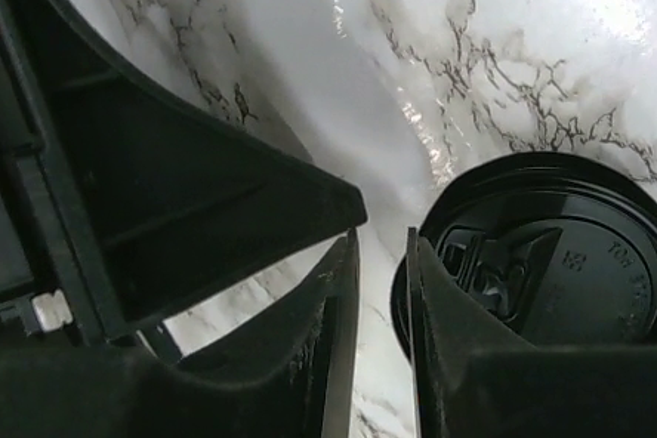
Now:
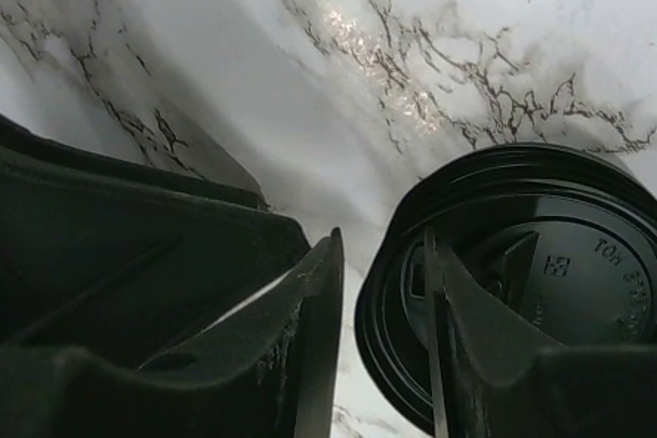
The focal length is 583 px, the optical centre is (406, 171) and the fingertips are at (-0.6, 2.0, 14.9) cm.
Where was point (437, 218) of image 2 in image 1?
[475, 204]
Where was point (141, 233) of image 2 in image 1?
[236, 171]
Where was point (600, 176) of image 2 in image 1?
[623, 185]
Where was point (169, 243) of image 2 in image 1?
[256, 185]
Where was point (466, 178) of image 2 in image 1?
[506, 176]
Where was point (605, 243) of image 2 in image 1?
[619, 246]
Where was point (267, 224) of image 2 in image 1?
[336, 186]
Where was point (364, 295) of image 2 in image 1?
[400, 276]
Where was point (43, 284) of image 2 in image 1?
[153, 197]
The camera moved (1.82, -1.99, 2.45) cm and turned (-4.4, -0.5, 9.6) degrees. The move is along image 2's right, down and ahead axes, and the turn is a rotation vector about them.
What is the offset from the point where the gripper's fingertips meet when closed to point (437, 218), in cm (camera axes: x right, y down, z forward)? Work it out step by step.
Match in image 1: (475, 204)
Lens distortion: small
Corrected for the turn = (475, 204) rotated by (4.4, 0.5, -9.6) degrees = (481, 147)
Shift in y = 147 - 218 = -71 px
Pixels from centre = 147 - 171 = -24 px
Depth = (focal length × move down - pixels from centre × move ahead) / shift = (583 × (-1.99) - (-24) × 2.45) / (-71) = (-1160.17 - (-58.8)) / (-71) = -1101.37 / (-71) = 15.5 cm
Right of the camera = (x - centre x) × depth / focal length = (437 - 406) × 15.5 / 583 = 0.8 cm
Down from the camera = (y - centre y) × depth / focal length = (218 - 171) × 15.5 / 583 = 1.2 cm
Offset = (right, down, depth) - fingertips = (0.8, 1.2, 15.5) - (-0.6, 2.0, 14.9) = (1.4, -0.8, 0.6) cm
Between the fingers? maybe
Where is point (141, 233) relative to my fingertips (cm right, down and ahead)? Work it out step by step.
Match in image 1: (236, 171)
Lens distortion: small
Corrected for the turn = (236, 171) rotated by (4.4, 0.5, -9.6) degrees = (240, 154)
Shift in x = 240 - 141 = 99 px
Pixels from centre = 240 - 406 = -166 px
Depth = (focal length × move right - pixels from centre × move ahead) / shift = (583 × 1.82 - (-166) × 2.45) / 99 = (1061.06 - (-406.7)) / 99 = 1467.76 / 99 = 14.8 cm
Right of the camera = (x - centre x) × depth / focal length = (141 - 406) × 14.8 / 583 = -6.7 cm
Down from the camera = (y - centre y) × depth / focal length = (233 - 171) × 14.8 / 583 = 1.6 cm
Offset = (right, down, depth) - fingertips = (-6.7, 1.6, 14.8) - (-0.6, 2.0, 14.9) = (-6.1, -0.4, -0.1) cm
Between the fingers? no
